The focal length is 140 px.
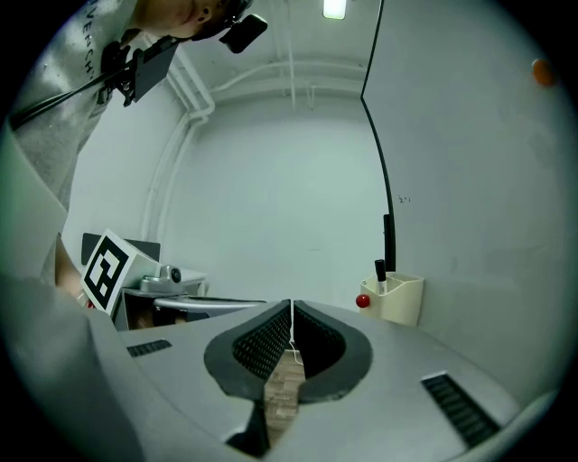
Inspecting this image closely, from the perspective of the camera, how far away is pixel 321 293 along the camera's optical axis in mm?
1301

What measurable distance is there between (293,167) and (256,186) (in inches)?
19.49

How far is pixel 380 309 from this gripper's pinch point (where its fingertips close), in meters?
0.26

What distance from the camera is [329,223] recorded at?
138.3 cm

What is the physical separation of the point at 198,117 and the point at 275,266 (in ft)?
8.29

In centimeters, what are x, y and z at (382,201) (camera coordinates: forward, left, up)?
(136.8, -106.2, 32.4)

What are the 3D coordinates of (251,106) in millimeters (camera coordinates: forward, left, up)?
(1758, 629, 2060)

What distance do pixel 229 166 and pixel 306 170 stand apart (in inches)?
38.94

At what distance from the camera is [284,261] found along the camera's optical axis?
1.38 meters

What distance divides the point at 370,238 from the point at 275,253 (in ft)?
3.37

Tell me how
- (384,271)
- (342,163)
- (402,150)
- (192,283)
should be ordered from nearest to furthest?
(384,271)
(402,150)
(192,283)
(342,163)

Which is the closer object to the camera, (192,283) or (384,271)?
(384,271)

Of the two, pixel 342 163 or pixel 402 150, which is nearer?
pixel 402 150

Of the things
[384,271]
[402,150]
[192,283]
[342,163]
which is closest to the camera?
[384,271]

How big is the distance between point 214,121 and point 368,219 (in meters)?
2.78

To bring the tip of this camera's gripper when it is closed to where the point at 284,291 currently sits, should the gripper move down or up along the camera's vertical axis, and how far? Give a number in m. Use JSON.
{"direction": "down", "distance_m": 0.579}

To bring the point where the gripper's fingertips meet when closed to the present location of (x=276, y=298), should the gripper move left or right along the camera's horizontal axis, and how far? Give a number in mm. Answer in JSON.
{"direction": "left", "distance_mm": 126}

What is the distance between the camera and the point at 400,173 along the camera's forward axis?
314mm

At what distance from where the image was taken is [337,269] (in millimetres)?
1317

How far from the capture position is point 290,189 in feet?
4.83

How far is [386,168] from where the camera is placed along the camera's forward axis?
14.94 inches

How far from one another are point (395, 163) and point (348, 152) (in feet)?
4.70

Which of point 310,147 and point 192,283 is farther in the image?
point 310,147

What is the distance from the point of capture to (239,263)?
1425mm

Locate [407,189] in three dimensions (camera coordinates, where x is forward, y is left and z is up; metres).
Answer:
(0.290, -0.317, 0.110)

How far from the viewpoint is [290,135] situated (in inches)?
62.53

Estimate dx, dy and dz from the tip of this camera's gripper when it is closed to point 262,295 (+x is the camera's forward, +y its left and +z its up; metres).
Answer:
(1.251, 0.282, -0.647)
